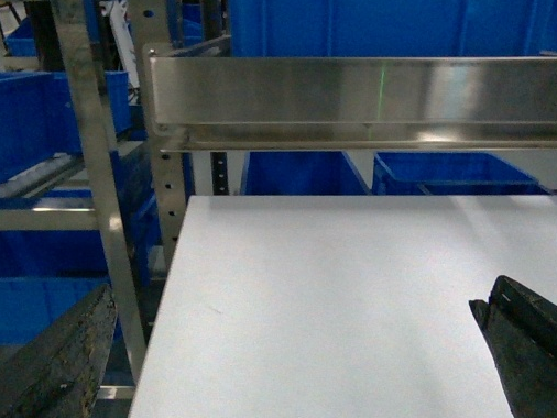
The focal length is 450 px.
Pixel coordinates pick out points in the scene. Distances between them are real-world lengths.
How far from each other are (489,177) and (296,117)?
4.081ft

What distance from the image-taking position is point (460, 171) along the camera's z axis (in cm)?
157.4

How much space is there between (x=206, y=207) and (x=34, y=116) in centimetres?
50.9

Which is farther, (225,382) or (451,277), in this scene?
(451,277)

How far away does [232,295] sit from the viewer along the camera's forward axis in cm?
41.9

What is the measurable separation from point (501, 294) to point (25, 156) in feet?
2.940

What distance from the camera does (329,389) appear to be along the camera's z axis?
33.4cm

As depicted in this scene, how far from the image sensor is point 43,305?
918 mm

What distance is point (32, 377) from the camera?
2.75 inches

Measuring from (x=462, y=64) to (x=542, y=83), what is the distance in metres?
0.088

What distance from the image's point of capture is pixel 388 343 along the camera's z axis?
37.3 cm

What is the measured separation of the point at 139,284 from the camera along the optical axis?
77.2 cm

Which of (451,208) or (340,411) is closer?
(340,411)

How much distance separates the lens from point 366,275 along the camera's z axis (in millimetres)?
448

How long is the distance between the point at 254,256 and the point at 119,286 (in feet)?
1.208

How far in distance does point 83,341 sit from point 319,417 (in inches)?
10.66

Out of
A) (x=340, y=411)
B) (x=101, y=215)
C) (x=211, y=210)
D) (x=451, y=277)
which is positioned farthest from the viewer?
(x=101, y=215)

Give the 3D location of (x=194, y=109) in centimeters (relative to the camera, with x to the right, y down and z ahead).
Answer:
(-8.9, -10.6, 47.1)

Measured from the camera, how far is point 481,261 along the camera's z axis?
468 mm

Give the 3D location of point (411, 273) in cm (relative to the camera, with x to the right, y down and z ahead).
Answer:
(13.2, 6.4, 45.0)

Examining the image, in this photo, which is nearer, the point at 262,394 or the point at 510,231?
the point at 262,394

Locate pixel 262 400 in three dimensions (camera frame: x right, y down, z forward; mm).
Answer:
(-12, 139, 326)

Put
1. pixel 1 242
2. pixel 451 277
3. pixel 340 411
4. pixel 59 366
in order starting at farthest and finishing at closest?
pixel 1 242 → pixel 451 277 → pixel 340 411 → pixel 59 366
